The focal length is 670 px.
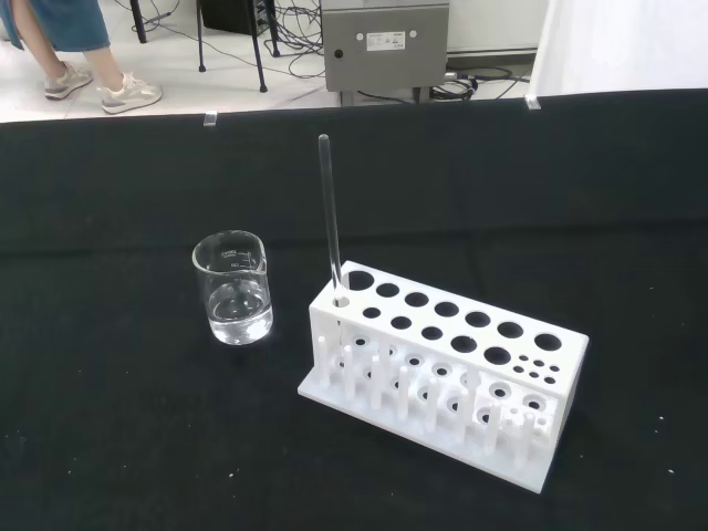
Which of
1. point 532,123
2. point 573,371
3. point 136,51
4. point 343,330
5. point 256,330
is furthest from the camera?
point 136,51

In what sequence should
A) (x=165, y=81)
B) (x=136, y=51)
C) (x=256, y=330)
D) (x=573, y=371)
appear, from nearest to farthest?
(x=573, y=371), (x=256, y=330), (x=165, y=81), (x=136, y=51)

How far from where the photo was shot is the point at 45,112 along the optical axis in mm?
2661

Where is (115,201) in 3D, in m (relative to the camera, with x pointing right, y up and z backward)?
(-0.315, 0.085, -0.887)

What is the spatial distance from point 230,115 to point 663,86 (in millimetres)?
844

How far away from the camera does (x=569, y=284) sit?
2.418ft

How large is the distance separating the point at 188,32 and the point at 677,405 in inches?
123.06

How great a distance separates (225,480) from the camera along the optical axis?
0.567 m

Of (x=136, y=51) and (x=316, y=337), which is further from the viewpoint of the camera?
(x=136, y=51)

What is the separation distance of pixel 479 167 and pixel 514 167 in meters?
0.047

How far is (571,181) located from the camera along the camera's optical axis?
887 mm

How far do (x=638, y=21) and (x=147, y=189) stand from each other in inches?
40.61

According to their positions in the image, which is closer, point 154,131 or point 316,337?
point 316,337

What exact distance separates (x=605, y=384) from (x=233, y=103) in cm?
231.2

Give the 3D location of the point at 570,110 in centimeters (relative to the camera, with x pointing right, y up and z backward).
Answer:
(32.4, 23.9, -103.6)

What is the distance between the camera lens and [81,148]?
39.07 inches

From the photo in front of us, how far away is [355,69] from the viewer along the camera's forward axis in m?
2.489

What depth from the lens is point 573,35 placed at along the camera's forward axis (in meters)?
1.578

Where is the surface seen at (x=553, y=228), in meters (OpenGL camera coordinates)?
(0.236, 0.046, -0.814)

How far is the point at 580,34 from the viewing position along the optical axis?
1.547 m

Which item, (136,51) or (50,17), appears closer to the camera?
(50,17)

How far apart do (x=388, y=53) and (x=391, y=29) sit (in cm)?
8.8

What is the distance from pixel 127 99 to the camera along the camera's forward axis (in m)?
2.623
